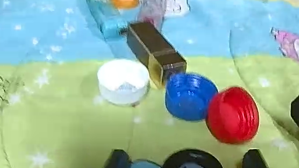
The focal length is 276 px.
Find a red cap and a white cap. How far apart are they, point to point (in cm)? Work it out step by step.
Red cap: pixel (232, 115), depth: about 14.1 cm
White cap: pixel (122, 82), depth: about 15.6 cm
Offset across the image: about 6.3 cm
Depth offset = 15.6 - 14.1 = 1.5 cm
Straight-line distance = sqrt(offset across the image^2 + depth offset^2) = sqrt(6.3^2 + 1.5^2) = 6.5 cm
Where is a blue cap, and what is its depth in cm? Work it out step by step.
Position in the image: (189, 97)
Edges: (177, 118), (198, 74)
Span in the image = sqrt((198 - 177)^2 + (118 - 74)^2) = 49 px
True span: about 2.8 cm
Distance from the camera = focal length * true span / span in the image = 276 * 2.8 / 49 = 15.8 cm
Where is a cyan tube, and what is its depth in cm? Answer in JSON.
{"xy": [106, 16], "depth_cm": 21.5}
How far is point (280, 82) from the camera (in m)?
0.20
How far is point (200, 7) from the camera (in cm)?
28.0
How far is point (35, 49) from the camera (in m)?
0.18
